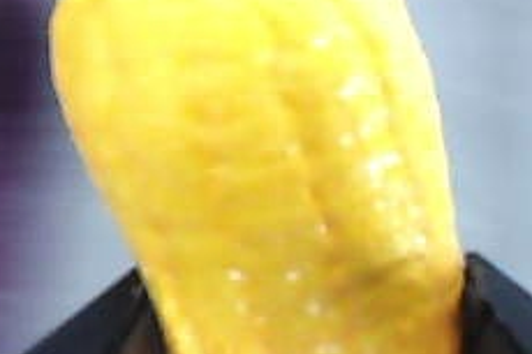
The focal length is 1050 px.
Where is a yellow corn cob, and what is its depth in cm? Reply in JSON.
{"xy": [241, 70], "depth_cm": 10.5}
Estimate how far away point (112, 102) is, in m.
0.107
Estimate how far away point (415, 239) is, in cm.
11.6
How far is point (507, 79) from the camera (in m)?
0.409
